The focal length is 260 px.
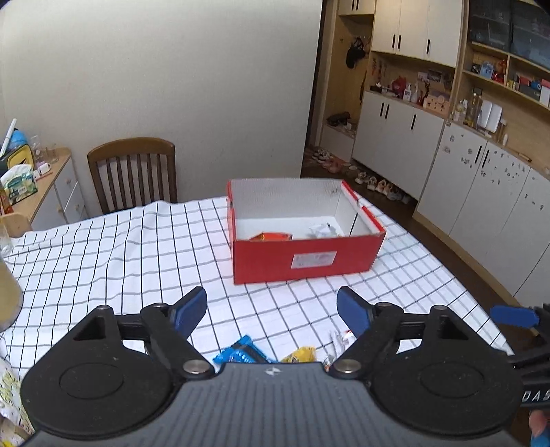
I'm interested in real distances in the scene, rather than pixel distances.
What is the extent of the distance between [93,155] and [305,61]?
3.766 feet

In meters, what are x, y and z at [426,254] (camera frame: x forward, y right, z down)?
(0.562, 0.390, 0.061)

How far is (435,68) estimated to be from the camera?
163.9 cm

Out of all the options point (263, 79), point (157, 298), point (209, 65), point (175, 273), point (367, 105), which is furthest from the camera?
point (367, 105)

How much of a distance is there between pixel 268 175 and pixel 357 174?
57.87 inches

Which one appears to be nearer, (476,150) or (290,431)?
(290,431)

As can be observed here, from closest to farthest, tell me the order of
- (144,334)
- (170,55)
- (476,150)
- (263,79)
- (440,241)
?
(144,334)
(170,55)
(263,79)
(476,150)
(440,241)

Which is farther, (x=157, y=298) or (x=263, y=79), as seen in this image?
(x=263, y=79)

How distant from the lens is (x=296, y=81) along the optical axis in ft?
3.914

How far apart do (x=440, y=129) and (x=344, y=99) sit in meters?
1.568

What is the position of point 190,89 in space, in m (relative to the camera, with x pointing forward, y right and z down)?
(1.004, -0.369, -0.640)

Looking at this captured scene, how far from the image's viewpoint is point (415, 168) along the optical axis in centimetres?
196.9

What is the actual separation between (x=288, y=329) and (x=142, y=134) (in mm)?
1074

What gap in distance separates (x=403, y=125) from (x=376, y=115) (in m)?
0.344

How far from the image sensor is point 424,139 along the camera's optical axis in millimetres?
1802

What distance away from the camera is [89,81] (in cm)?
75.8

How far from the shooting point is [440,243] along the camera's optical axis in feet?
6.041

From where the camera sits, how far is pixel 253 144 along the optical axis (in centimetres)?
132.1

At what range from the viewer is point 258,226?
0.592 meters

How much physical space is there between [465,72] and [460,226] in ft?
4.111

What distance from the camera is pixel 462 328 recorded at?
0.069 metres

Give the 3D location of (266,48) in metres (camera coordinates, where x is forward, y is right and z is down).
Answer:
(1.019, -0.023, -0.877)

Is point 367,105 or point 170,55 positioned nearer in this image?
point 170,55
